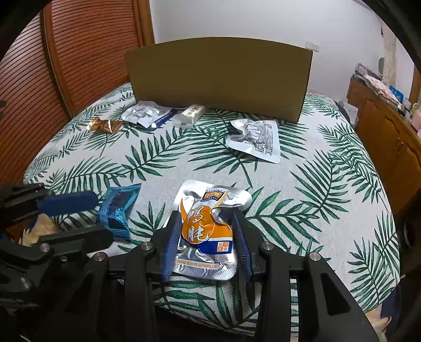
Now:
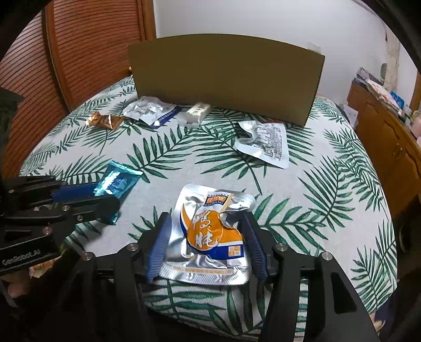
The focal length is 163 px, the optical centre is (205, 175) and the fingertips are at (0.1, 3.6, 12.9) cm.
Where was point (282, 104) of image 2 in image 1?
[274, 103]
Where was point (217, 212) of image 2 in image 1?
[209, 208]
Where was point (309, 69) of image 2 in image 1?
[299, 66]
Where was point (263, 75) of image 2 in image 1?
[254, 75]
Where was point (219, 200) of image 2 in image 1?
[215, 196]
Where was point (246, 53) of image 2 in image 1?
[237, 55]
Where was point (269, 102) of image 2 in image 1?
[261, 100]
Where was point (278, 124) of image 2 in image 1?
[270, 121]
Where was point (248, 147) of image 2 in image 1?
[239, 144]
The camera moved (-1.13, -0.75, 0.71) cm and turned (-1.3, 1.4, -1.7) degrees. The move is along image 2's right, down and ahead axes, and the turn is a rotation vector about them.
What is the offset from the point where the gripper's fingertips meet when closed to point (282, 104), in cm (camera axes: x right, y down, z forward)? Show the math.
Same point in image 1: (274, 103)
Lens distortion: too large to triangulate
Depth by eye ≈ 19.8 cm
Right of the camera ≈ 10.9 cm
Down from the camera ≈ -10.0 cm
Offset = (right, down, depth) - fingertips = (10.9, -10.0, 19.8) - (0.1, 3.6, 12.9) = (10.8, -13.6, 6.9) cm
Between the fingers? no
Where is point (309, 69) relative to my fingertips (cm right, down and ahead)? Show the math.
Same point in image 1: (299, 66)
Lens distortion: too large to triangulate
Depth by eye ≈ 14.2 cm
Right of the camera ≈ 13.2 cm
Down from the camera ≈ -13.5 cm
Offset = (right, down, depth) - fingertips = (13.2, -13.5, 14.2) - (0.1, 3.6, 12.9) = (13.1, -17.1, 1.3) cm
Between the fingers? no
